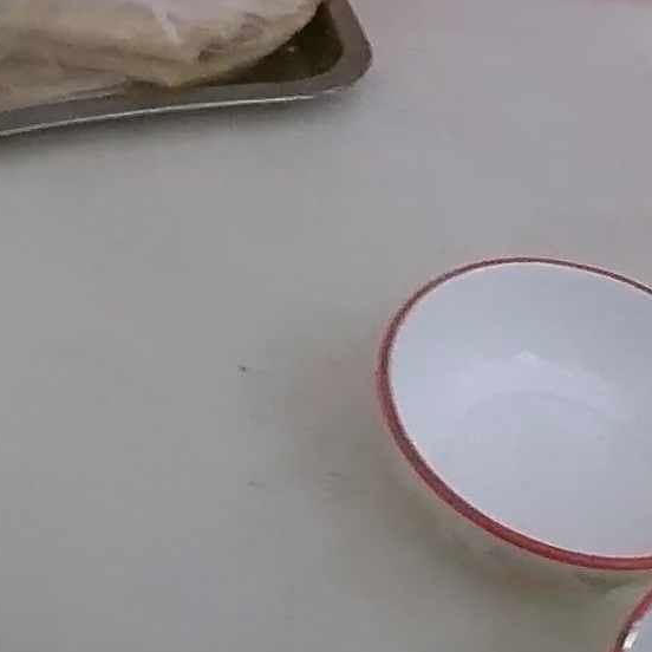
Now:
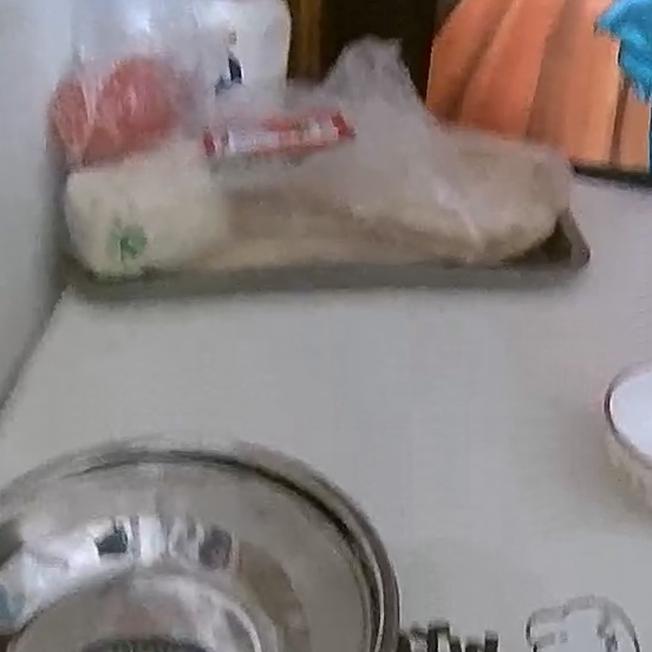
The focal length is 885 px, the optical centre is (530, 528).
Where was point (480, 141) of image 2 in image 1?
out of view
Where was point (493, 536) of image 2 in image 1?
out of view
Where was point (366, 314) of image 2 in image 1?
[4, 198]
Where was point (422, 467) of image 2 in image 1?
[62, 514]
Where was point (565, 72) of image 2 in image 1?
out of view
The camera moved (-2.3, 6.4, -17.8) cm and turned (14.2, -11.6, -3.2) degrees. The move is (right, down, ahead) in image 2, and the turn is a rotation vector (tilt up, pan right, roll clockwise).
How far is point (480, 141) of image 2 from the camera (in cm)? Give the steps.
In image 1: out of view, so can't triangulate
Depth: about 48.7 cm
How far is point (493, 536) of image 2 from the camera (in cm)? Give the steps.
In image 1: out of view, so can't triangulate
Depth: about 34.6 cm
